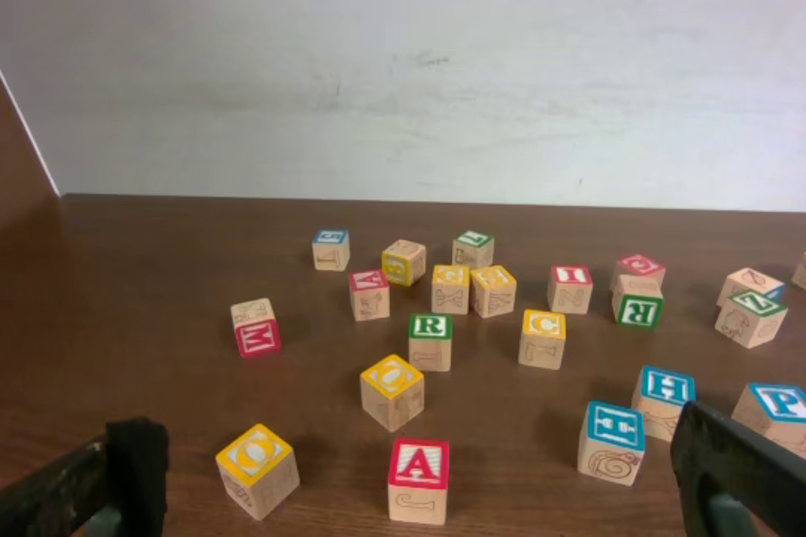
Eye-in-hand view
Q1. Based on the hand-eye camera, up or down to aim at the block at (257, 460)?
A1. down

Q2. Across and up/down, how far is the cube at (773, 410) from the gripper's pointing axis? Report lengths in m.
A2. right: 0.215 m and down: 0.124 m

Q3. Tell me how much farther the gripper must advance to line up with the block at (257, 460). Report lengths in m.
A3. 0.113 m

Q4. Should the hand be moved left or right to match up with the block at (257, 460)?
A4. left

